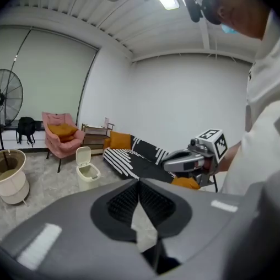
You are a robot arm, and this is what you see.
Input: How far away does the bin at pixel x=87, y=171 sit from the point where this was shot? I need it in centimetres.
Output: around 93.3 cm
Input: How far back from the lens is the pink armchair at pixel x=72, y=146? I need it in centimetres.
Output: around 113.5 cm
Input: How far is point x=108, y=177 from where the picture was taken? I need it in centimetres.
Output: around 133.0 cm
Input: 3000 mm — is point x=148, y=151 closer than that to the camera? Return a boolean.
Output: true
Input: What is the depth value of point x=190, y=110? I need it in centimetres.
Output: around 127.9 cm
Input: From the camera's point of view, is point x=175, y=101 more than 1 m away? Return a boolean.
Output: true
